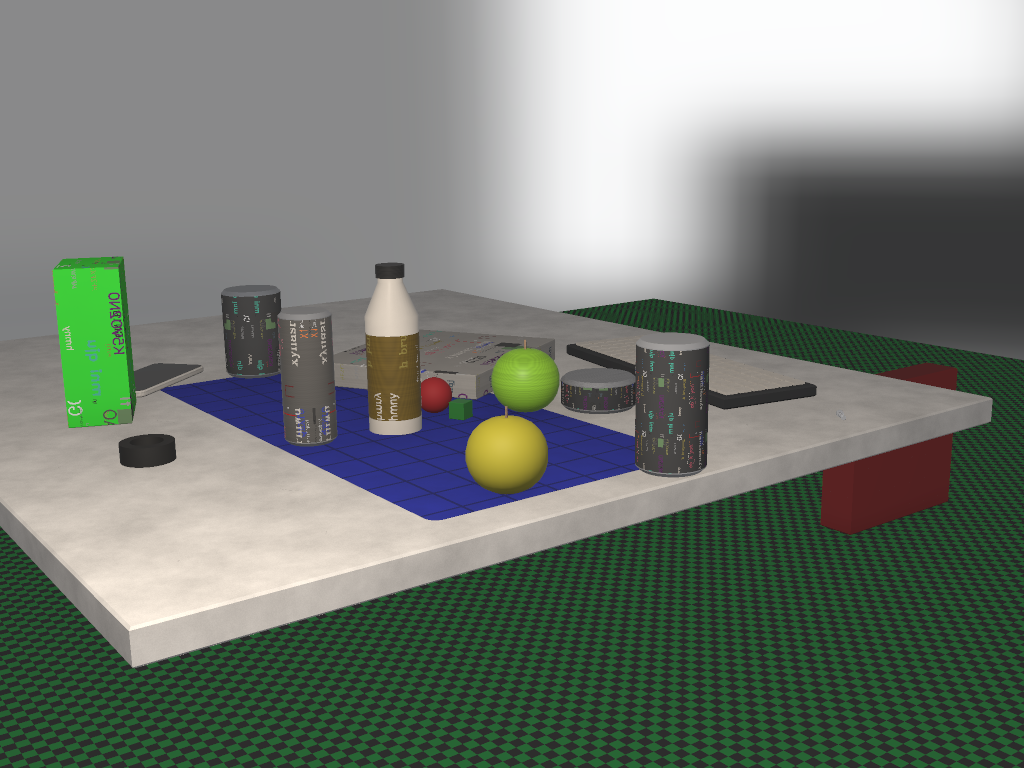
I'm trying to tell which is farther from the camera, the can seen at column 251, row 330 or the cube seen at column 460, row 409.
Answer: The can.
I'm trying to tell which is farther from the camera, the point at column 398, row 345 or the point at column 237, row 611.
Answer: The point at column 398, row 345.
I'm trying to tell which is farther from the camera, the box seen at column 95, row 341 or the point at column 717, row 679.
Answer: The point at column 717, row 679.
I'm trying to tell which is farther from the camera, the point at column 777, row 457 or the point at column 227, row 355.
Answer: The point at column 227, row 355.
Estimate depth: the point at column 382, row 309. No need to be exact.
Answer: 4 ft.
